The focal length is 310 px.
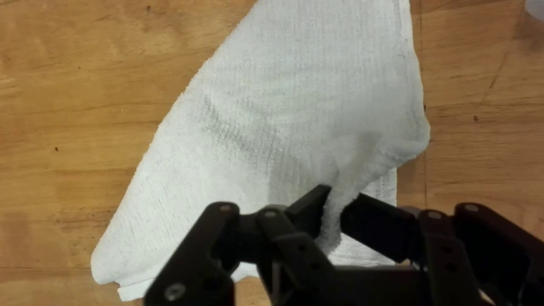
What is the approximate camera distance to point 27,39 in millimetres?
333

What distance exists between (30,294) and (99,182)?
18.8cm

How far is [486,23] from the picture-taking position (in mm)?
244

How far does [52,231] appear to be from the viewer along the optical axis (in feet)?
1.207

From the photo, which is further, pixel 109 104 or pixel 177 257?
pixel 109 104

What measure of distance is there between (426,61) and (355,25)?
74 millimetres

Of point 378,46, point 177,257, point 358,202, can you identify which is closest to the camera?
point 177,257

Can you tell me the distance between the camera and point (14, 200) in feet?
1.219

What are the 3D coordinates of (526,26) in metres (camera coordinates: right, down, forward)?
(0.194, -0.098, 0.239)

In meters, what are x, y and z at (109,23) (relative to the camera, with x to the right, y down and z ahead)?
(-0.163, -0.131, 0.311)

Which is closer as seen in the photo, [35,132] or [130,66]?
[130,66]

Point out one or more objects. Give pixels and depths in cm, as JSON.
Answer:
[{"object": "cloth", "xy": [272, 110], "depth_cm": 24.6}]

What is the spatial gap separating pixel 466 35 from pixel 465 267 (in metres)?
0.228

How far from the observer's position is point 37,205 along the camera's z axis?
36.6cm

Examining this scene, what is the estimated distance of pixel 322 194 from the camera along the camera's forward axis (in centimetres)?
15.4

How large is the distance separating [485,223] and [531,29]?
211mm

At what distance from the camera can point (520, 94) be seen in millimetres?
248

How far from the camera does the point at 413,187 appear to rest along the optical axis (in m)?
0.276
